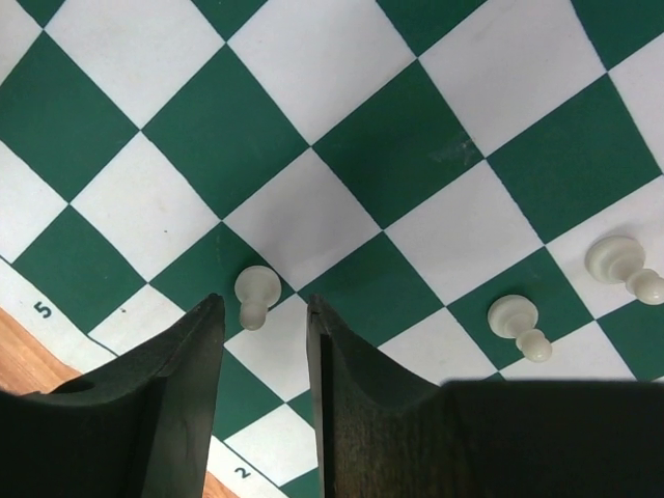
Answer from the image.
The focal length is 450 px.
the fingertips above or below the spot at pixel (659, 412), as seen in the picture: above
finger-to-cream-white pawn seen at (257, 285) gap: 0.3 inches
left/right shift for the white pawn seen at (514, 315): 3.3 inches right
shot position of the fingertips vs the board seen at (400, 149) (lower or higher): lower
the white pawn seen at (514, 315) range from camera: 5.8 inches
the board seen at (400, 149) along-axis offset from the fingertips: 1.0 inches
